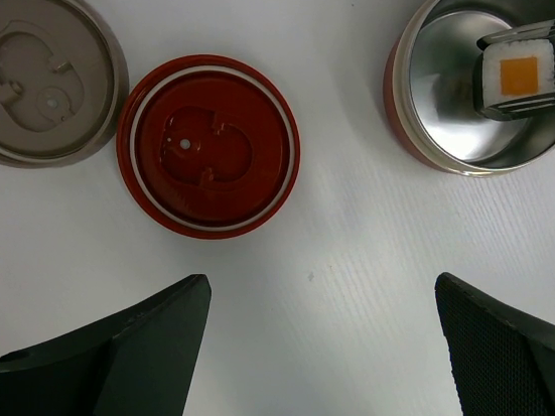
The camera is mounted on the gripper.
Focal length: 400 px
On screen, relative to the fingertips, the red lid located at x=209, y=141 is higher.
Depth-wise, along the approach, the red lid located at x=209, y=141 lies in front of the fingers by 0.136 meters.
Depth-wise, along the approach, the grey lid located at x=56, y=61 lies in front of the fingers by 0.160 meters.
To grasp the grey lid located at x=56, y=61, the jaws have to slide left.
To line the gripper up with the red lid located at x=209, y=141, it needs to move 0.075 meters left.
